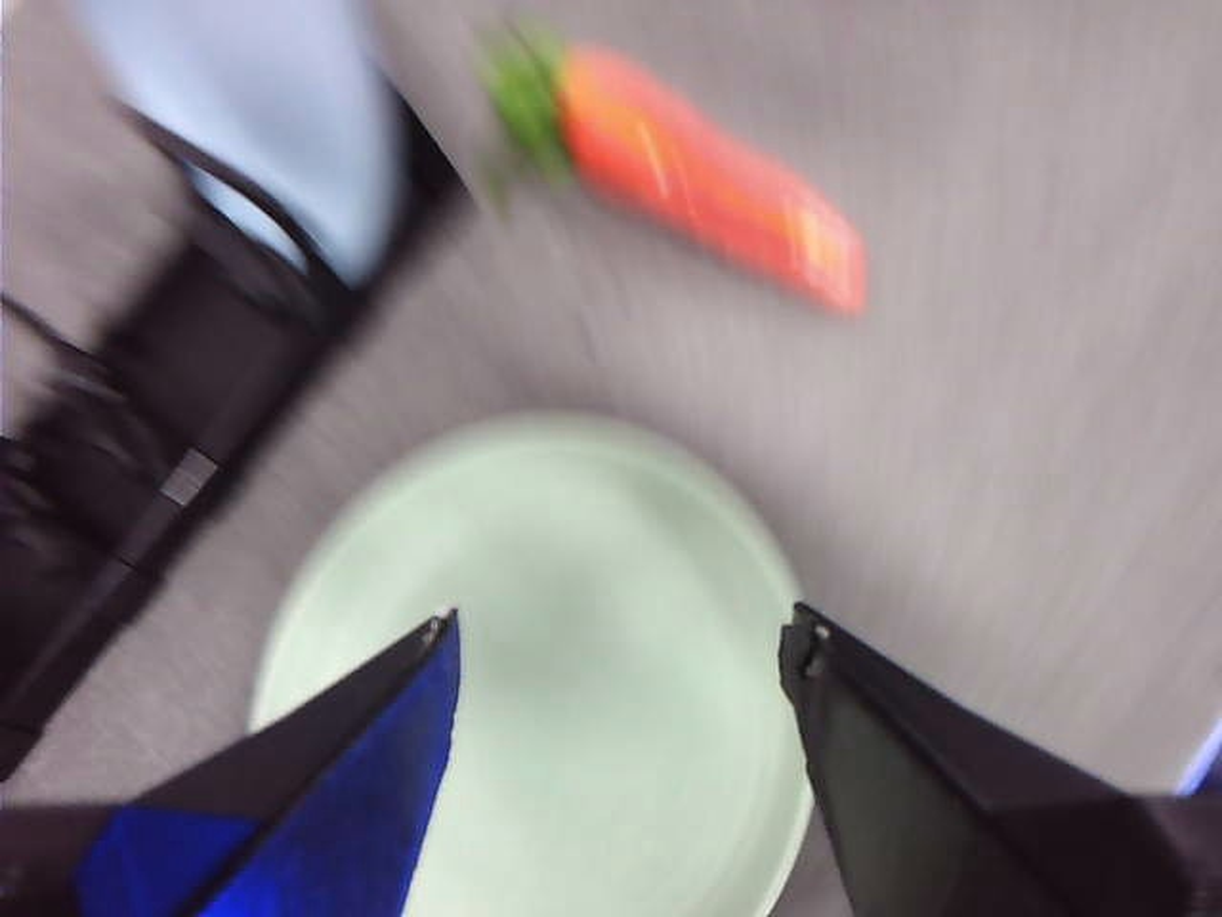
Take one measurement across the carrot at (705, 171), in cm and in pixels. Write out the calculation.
Physical size ≈ 17.4 cm
Edges: (486, 68), (863, 246)
Apparent size = √((863 − 486)² + (246 − 68)²) = 417 px
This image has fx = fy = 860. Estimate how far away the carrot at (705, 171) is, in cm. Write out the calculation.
Depth = focal length × physical size ÷ apparent size = 860 × 17.4 ÷ 417 = 35.9 cm
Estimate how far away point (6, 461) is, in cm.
39.6
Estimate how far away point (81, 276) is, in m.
0.460
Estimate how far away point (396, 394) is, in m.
0.374
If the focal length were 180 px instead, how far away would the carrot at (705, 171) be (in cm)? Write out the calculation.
Depth = focal length × physical size ÷ apparent size = 180 × 17.4 ÷ 417 = 7.5 cm
